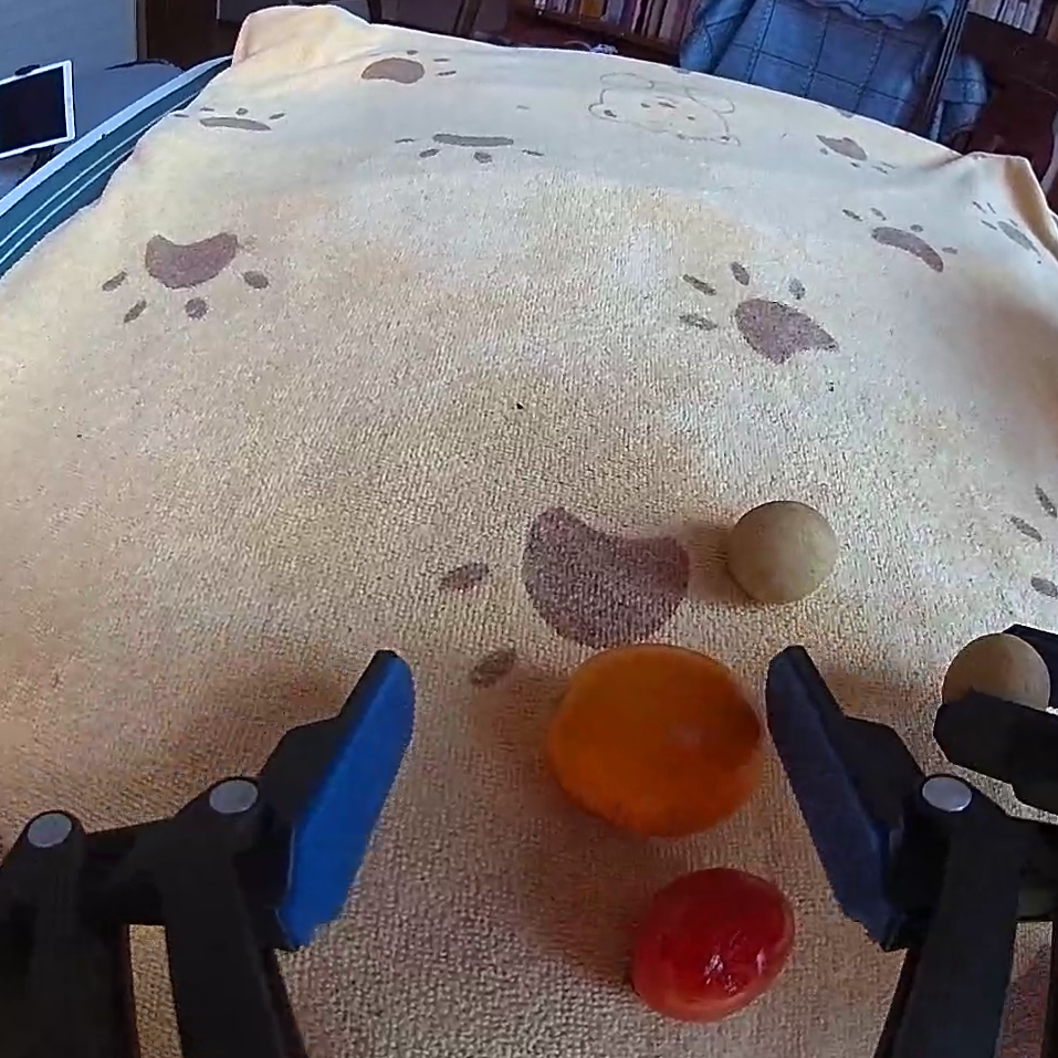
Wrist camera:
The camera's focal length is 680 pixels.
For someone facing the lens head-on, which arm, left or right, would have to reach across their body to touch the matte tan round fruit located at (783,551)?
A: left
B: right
B: right
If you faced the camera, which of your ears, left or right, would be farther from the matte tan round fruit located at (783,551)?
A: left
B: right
B: right
